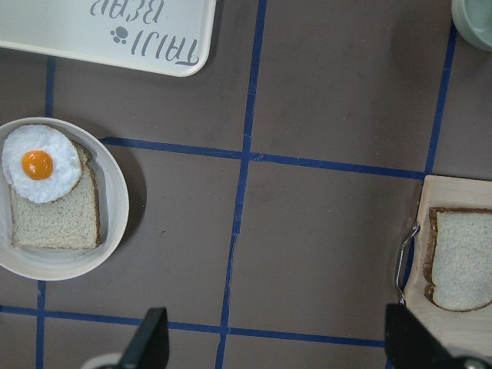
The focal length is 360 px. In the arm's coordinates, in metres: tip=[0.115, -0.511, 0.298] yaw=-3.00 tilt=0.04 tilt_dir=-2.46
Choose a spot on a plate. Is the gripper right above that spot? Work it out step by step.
Plate: at (44, 264)
Where the gripper would land: (249, 208)
Offset right in the image ≈ -0.263 m
Offset up in the image ≈ -0.065 m
Image right, in the arm's axes = (cos(yaw), sin(yaw)) = (cos(-3.00), sin(-3.00)) = (-0.990, -0.141)
Image up, in the arm's axes = (-sin(yaw), cos(yaw)) = (0.141, -0.990)
Move = offset right × image right + offset up × image up = -0.263 × (-0.990, -0.141) + (-0.065) × (0.141, -0.990) = (0.251, 0.101) m
New position = tip + move = (0.115, -0.511) + (0.251, 0.101) = (0.366, -0.410) m
Length of the move = √(0.251² + 0.101²) = 0.271 m
Lined up (within 0.02 m)? 0.271 ≥ 0.02, so no
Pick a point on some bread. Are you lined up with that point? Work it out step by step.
Bread: at (458, 260)
Where the gripper would land: (249, 208)
Offset right in the image ≈ 0.265 m
Offset up in the image ≈ -0.072 m
Image right, in the arm's axes = (cos(yaw), sin(yaw)) = (cos(-3.00), sin(-3.00)) = (-0.990, -0.141)
Image up, in the arm's axes = (-sin(yaw), cos(yaw)) = (0.141, -0.990)
Move = offset right × image right + offset up × image up = 0.265 × (-0.990, -0.141) + (-0.072) × (0.141, -0.990) = (-0.273, 0.034) m
New position = tip + move = (0.115, -0.511) + (-0.273, 0.034) = (-0.158, -0.477) m
Length of the move = √((-0.273)² + 0.034²) = 0.275 m
Lined up (within 0.02 m)? 0.275 ≥ 0.02, so no
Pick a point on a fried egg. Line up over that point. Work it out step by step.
Fried egg: at (40, 159)
Where the gripper would land: (249, 208)
Offset right in the image ≈ -0.244 m
Offset up in the image ≈ 0.070 m
Image right, in the arm's axes = (cos(yaw), sin(yaw)) = (cos(-3.00), sin(-3.00)) = (-0.990, -0.141)
Image up, in the arm's axes = (-sin(yaw), cos(yaw)) = (0.141, -0.990)
Move = offset right × image right + offset up × image up = -0.244 × (-0.990, -0.141) + 0.070 × (0.141, -0.990) = (0.251, -0.035) m
New position = tip + move = (0.115, -0.511) + (0.251, -0.035) = (0.366, -0.546) m
Length of the move = √(0.251² + (-0.035)²) = 0.253 m
Already lined up (within 0.02 m)? 0.253 ≥ 0.02, so no
